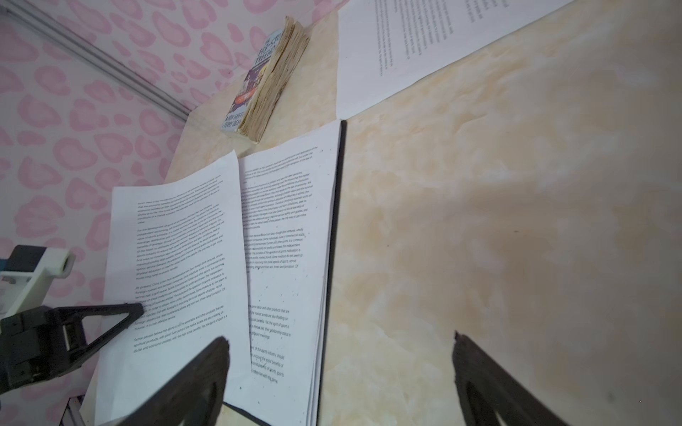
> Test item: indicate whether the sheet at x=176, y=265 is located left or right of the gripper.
I'd say left.
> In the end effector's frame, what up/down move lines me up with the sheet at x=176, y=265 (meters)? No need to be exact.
You'd move 0.13 m down.
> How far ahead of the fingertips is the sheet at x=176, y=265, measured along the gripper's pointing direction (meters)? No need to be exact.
It's 0.22 m.
